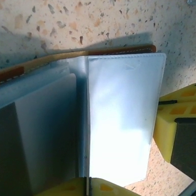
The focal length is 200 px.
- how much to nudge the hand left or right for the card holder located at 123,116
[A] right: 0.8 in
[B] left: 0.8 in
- [A] right: 0.8 in
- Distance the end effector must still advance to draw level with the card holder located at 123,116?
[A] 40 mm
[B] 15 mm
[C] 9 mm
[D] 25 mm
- [A] 40 mm
